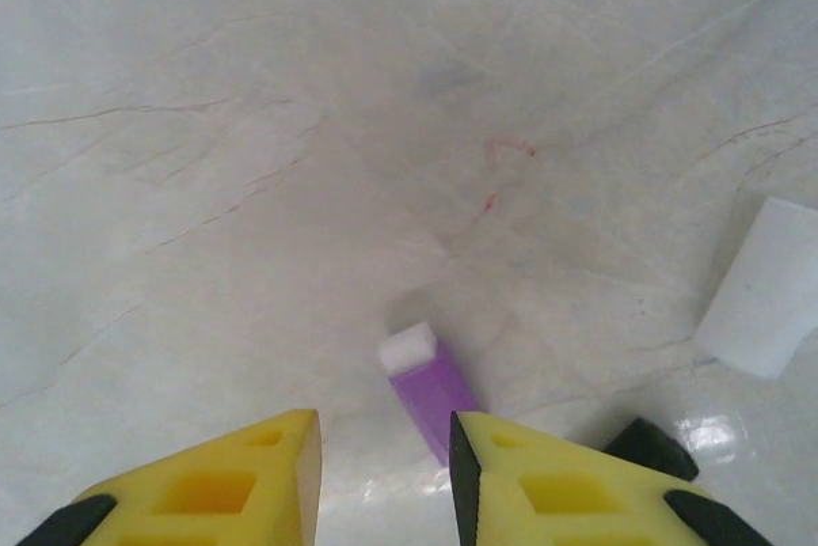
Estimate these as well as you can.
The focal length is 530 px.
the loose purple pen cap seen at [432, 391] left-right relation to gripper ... Right.
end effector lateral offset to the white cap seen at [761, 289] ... 6.7 centimeters right.
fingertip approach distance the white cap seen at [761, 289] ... 1.3 centimeters.
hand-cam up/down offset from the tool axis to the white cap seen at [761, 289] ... 2.2 centimeters up.
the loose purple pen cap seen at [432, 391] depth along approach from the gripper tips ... 2.1 centimeters.
